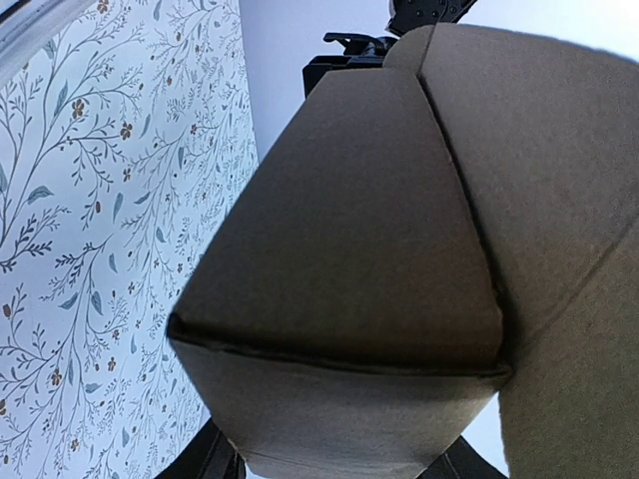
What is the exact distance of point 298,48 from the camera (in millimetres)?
596

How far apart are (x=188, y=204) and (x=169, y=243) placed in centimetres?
7.3

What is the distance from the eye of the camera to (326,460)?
66 mm

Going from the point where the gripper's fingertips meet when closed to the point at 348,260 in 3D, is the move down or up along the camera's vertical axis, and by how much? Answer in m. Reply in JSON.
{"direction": "up", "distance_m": 0.049}

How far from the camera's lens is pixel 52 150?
19.9 centimetres

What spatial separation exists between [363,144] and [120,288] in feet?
1.135

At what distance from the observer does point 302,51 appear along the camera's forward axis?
60.3 centimetres

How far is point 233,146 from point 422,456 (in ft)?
2.136

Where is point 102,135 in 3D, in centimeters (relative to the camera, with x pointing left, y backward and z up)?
(20.0, -25.8, 9.3)

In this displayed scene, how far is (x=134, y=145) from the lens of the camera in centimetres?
31.4

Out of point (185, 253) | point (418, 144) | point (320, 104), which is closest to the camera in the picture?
point (418, 144)

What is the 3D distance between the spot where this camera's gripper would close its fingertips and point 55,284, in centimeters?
26.1

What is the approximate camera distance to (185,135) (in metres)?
0.427

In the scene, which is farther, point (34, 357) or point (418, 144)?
point (34, 357)

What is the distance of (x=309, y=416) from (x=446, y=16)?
11.85 inches

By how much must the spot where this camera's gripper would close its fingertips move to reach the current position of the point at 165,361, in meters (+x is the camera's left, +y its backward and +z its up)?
(0.242, -0.373, -0.140)

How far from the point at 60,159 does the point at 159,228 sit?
0.665ft

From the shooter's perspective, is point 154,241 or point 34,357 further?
point 154,241

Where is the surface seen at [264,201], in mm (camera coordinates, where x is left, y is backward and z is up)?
(11, -68, 7)

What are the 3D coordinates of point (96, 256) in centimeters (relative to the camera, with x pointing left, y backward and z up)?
(21.7, -28.1, -1.9)

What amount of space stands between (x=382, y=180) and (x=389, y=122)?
0.037 metres

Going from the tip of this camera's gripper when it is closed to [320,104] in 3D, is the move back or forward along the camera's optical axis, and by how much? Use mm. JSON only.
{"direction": "forward", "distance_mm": 21}

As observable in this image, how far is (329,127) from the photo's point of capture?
9.8cm

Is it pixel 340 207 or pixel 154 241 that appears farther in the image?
pixel 154 241

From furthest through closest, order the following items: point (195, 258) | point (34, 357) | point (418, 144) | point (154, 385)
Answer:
point (195, 258) > point (154, 385) > point (34, 357) > point (418, 144)

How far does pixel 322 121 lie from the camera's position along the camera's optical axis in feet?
0.334

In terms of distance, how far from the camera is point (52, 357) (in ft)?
0.721
